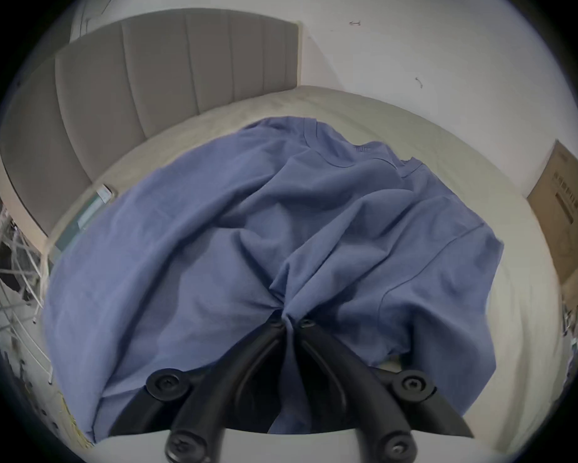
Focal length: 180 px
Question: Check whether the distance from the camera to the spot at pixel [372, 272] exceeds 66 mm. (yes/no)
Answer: Yes

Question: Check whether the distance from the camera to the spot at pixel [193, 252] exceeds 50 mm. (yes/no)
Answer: Yes

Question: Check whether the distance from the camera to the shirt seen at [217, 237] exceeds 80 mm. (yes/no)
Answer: Yes

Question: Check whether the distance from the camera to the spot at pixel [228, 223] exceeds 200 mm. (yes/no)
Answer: No

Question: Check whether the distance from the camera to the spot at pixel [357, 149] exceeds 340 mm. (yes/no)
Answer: No

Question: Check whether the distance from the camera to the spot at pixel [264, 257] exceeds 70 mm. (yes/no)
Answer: Yes

